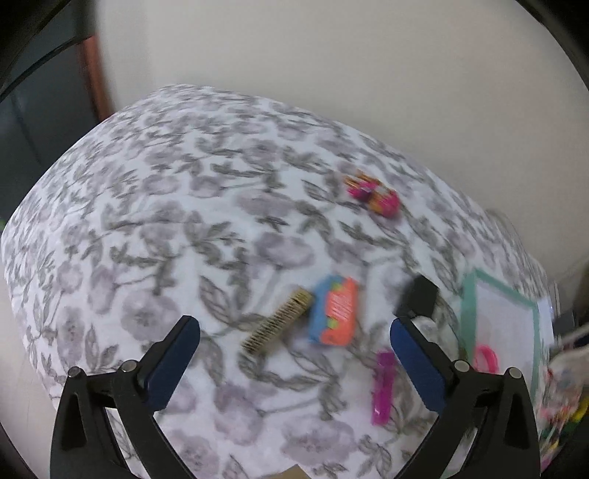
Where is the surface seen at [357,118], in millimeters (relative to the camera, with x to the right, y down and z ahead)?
(139, -295, 418)

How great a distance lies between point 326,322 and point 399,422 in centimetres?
14.8

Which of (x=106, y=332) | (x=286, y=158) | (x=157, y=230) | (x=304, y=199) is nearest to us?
(x=106, y=332)

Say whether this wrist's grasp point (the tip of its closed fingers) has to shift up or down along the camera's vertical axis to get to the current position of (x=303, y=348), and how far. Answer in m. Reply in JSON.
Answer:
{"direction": "down", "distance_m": 0.058}

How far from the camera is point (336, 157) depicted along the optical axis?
14.03 inches

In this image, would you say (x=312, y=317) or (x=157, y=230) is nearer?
(x=312, y=317)

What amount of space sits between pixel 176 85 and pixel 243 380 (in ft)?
2.570

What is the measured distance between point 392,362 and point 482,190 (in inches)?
17.57

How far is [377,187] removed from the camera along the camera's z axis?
292 mm

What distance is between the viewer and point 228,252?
0.248 metres

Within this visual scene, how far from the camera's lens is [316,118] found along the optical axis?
420mm

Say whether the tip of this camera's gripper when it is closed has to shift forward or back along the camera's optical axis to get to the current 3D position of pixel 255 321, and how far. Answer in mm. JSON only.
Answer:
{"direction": "forward", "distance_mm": 85}

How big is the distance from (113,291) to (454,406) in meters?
0.304

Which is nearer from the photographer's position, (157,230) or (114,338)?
(114,338)

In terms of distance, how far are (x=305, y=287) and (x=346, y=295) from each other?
0.150 feet

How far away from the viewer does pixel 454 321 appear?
9.42 inches

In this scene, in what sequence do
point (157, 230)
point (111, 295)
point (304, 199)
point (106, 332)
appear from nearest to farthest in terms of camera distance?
point (106, 332) → point (111, 295) → point (157, 230) → point (304, 199)

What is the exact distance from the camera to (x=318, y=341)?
0.650 ft

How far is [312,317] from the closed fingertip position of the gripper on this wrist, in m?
0.089

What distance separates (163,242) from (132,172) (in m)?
0.173

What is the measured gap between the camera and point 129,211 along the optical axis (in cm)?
25.5

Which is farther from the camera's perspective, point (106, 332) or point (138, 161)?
point (138, 161)

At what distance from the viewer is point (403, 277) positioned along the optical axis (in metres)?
0.262

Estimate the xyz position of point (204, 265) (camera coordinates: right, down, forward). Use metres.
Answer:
(-0.098, 0.013, 0.236)

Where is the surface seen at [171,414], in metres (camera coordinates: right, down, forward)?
(-0.118, 0.156, 0.154)

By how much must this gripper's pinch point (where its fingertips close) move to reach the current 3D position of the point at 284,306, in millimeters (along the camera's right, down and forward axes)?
(-9, 15, 77)

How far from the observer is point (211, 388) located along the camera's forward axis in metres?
0.177
